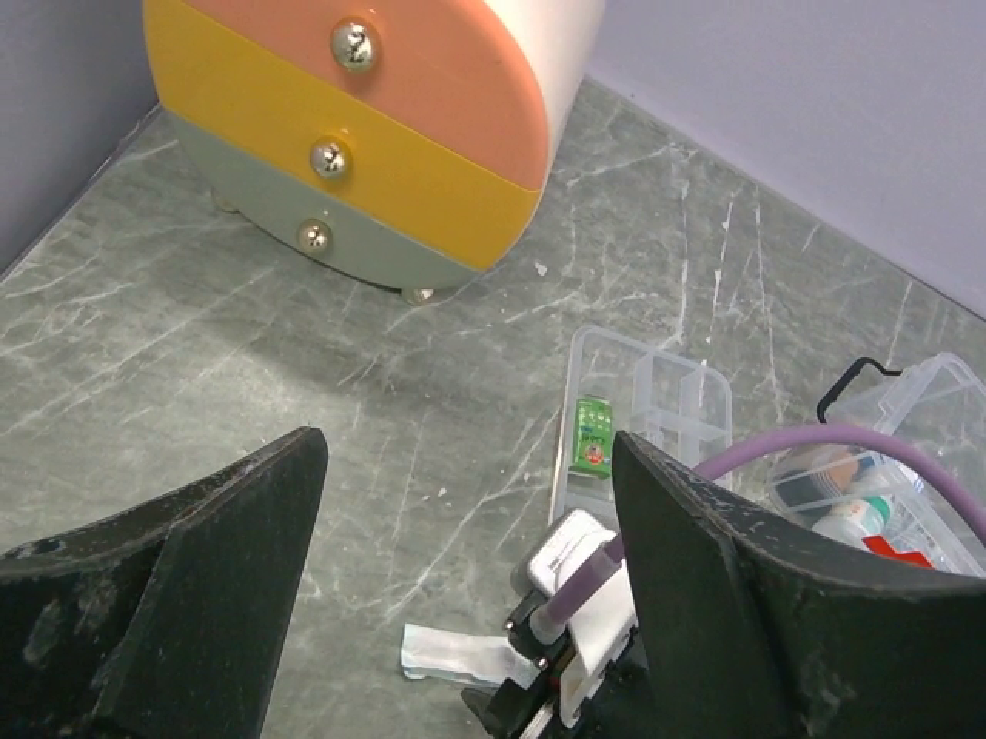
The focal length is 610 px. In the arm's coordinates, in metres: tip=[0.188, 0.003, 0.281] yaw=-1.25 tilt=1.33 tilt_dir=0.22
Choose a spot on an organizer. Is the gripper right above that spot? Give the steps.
Organizer: at (669, 399)
Going straight down, the gripper lands at: (331, 571)
Gap right in the picture ≈ 0.272 m
Gap up in the picture ≈ 0.160 m
Picture right, in the arm's axes = (cos(yaw), sin(yaw)) = (cos(-1.25), sin(-1.25)) = (0.315, -0.949)
Picture up, in the arm's axes = (-sin(yaw), cos(yaw)) = (0.949, 0.315)
Move = gap right × picture right + gap up × picture up = 0.272 × (0.315, -0.949) + 0.160 × (0.949, 0.315) = (0.238, -0.208) m
Target = tip + move = (0.188, 0.003) + (0.238, -0.208) = (0.426, -0.205) m
Distance to move = √(0.238² + (-0.208)²) = 0.316 m
Lined up (within 0.02 m)? 0.316 ≥ 0.02, so no
